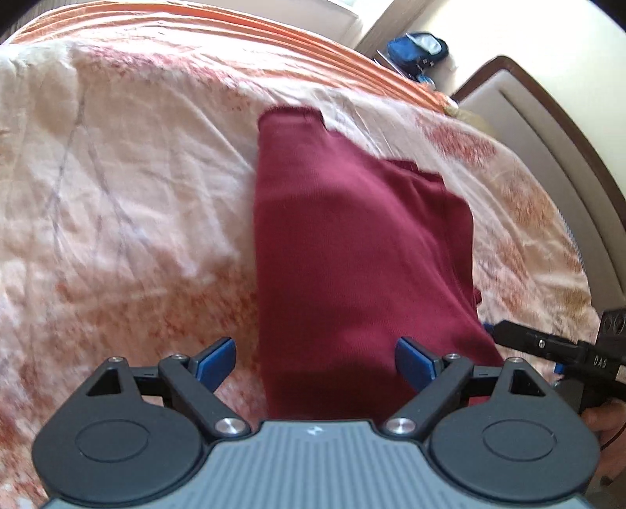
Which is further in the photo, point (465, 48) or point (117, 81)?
point (465, 48)

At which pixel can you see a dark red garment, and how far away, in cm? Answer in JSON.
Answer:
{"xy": [352, 250], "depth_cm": 18.0}

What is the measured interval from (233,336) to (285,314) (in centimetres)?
4.3

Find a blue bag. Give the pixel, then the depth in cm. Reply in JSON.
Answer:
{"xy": [416, 49], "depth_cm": 154.2}

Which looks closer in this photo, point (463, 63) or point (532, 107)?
point (532, 107)

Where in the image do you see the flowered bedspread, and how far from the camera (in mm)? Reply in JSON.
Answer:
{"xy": [117, 195], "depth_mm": 156}

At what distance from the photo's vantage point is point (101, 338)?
0.128 meters

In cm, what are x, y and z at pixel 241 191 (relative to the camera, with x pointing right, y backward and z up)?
(-5.8, -21.2, 6.1)

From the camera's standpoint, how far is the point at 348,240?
0.595 ft

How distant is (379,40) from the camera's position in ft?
5.937

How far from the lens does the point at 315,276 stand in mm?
168

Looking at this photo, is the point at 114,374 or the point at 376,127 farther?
the point at 376,127

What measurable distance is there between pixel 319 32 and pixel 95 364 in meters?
2.618

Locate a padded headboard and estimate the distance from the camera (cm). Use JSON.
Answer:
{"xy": [555, 156], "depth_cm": 101.5}

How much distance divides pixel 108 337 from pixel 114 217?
0.246 ft

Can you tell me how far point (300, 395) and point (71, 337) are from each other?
0.134 metres

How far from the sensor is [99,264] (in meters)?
0.136

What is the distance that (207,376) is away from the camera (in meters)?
0.100

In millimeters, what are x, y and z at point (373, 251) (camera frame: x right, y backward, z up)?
(35, -187, 13)

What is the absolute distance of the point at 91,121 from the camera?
150 mm

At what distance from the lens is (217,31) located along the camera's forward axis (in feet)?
1.827
